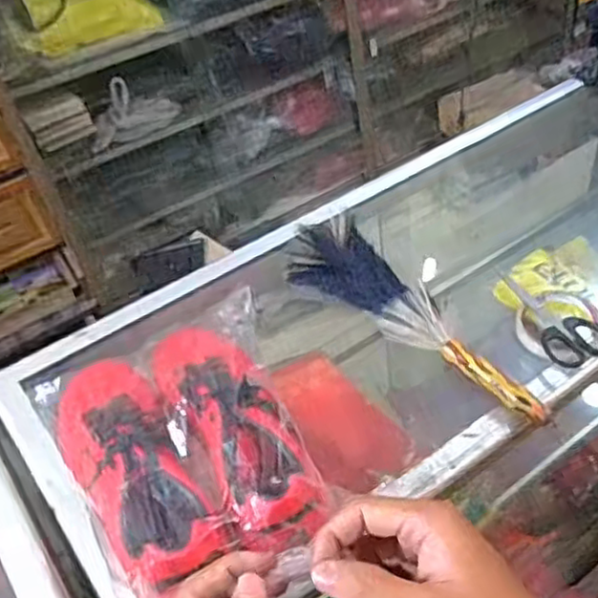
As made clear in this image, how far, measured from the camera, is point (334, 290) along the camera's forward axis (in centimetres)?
72.5

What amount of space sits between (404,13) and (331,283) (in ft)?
5.76

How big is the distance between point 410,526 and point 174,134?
176.2 cm

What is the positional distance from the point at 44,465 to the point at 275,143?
161.6cm

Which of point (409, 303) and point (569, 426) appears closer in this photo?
point (409, 303)

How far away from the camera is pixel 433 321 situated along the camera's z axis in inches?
25.53

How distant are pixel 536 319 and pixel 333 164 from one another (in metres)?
1.62

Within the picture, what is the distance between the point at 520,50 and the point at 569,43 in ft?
0.64

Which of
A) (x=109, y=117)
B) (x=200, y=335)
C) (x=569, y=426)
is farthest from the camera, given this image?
(x=109, y=117)

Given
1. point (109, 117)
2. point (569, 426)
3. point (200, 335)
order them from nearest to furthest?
point (200, 335)
point (569, 426)
point (109, 117)

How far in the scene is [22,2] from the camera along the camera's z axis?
1.65 metres

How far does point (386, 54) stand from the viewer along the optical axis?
231.9 cm

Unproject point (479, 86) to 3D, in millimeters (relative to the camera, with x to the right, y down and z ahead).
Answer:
(602, -697, 2260)

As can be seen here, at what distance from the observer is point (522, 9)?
2.48 meters

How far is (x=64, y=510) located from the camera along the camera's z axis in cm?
60.0

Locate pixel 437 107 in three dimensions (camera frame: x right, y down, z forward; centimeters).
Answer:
(46.9, -63.4, 229.9)

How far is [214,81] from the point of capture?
77.31 inches

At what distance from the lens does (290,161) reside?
2.17m

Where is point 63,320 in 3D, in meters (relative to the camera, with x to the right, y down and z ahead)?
(-0.615, 0.064, 1.933)

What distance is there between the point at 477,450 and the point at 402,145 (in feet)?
6.85

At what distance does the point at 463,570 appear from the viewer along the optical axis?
333mm

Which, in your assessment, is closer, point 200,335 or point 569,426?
point 200,335
